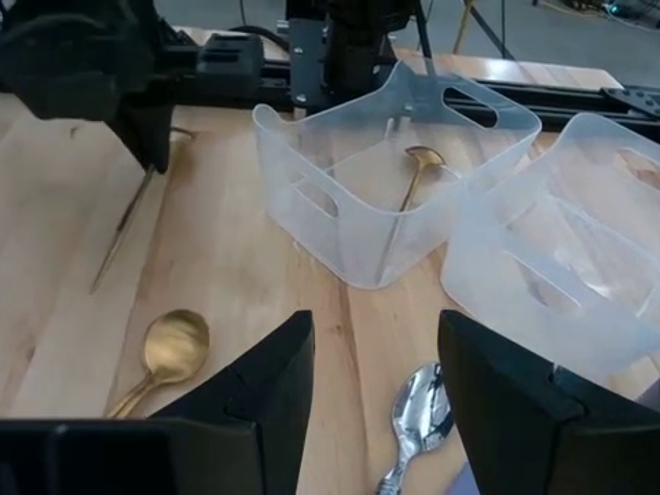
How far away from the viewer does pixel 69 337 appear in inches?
10.29

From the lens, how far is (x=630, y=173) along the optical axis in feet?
1.18

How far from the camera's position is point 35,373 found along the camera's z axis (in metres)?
0.24

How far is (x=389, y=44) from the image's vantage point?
0.45 meters

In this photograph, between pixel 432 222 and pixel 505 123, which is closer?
pixel 432 222

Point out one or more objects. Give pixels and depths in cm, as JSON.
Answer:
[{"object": "silver spoon", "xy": [415, 411], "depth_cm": 24.5}]

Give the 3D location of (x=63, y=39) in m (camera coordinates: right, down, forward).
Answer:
(-0.129, -0.102, 0.219)

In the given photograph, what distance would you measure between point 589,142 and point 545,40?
3224 mm

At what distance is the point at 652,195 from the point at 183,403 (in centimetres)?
41.3

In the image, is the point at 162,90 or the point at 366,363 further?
the point at 162,90

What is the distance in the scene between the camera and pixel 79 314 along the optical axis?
0.27 m

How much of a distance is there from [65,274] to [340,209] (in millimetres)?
184

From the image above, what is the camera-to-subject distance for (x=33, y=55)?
220 mm

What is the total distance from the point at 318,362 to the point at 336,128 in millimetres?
223

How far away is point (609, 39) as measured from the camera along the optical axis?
318.3cm

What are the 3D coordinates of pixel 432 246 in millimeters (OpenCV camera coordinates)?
(78, 0, 335)

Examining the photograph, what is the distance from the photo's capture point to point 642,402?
0.641ft

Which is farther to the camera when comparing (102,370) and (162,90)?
(162,90)
